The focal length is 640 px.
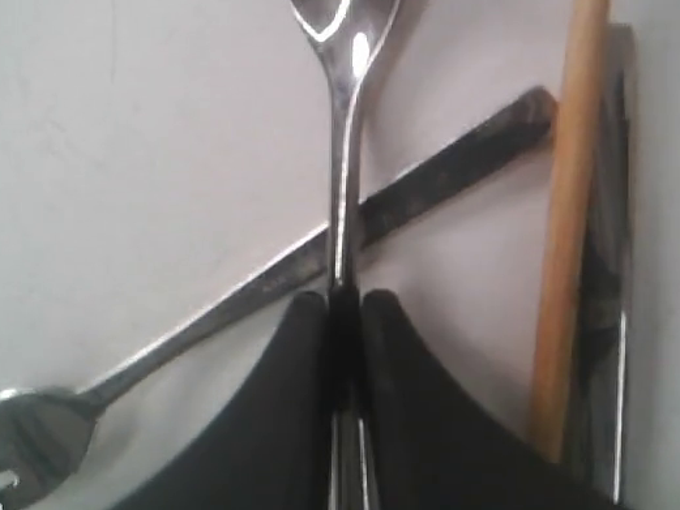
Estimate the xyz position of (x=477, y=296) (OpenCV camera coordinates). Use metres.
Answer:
(0.026, 0.008, 0.124)

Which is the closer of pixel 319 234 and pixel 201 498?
pixel 201 498

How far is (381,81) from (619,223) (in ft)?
0.165

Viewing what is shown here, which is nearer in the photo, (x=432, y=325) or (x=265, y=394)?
(x=265, y=394)

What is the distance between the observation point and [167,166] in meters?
0.125

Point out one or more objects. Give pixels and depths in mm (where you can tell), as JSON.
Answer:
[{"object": "fork", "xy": [11, 448]}, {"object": "wooden chopstick", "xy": [571, 180]}, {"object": "steel spoon", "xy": [343, 0], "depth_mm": 110}]

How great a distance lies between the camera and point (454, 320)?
12.5cm

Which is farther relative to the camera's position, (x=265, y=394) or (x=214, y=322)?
(x=214, y=322)

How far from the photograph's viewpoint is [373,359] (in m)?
0.100

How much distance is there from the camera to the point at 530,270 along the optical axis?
0.402 feet

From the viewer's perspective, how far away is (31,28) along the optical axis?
123 mm

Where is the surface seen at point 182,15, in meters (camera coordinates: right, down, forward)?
(-0.030, -0.046, 0.120)

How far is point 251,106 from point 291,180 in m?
0.016

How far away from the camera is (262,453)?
8.0cm

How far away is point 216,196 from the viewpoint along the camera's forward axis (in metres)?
0.125

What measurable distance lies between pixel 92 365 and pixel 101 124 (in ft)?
0.161

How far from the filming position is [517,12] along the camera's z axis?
0.113m

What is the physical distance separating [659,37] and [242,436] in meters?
0.097
